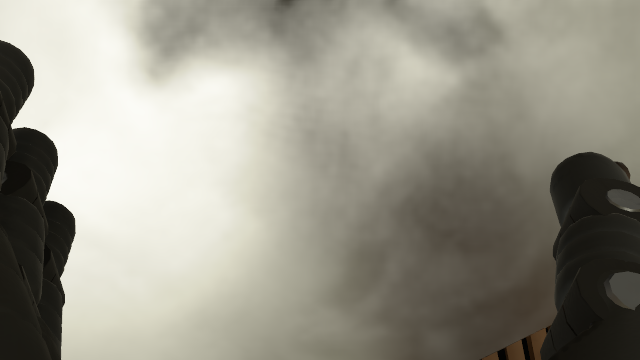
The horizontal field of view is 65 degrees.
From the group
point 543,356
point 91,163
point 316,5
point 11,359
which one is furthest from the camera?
point 91,163

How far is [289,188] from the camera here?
0.684 feet

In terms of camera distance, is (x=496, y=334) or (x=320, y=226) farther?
(x=496, y=334)

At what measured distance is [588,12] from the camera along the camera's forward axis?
171 mm

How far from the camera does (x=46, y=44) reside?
0.172 m

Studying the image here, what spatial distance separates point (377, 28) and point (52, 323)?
130 millimetres

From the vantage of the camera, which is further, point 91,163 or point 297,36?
point 91,163

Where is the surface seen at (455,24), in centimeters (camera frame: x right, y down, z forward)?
(4.6, -5.3, 17.2)

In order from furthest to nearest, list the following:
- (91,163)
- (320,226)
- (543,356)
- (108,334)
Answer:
(108,334) → (320,226) → (91,163) → (543,356)

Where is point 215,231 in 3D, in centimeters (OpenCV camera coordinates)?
(-4.6, 2.3, 22.1)

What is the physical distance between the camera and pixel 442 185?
8.26 inches

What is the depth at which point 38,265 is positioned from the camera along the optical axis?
0.097 m

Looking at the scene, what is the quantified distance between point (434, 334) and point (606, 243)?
17.7 cm

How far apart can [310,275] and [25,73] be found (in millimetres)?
155

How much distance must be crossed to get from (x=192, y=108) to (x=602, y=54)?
5.89 inches

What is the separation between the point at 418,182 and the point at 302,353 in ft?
0.401

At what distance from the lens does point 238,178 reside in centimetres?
20.5

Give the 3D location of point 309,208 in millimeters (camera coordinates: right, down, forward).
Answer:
(-4, 12, 215)

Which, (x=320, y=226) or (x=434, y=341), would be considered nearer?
(x=320, y=226)

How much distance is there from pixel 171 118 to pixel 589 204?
5.59 inches

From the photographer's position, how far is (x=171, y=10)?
16.6cm

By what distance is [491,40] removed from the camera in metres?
0.175

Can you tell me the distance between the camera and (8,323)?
5.2 cm
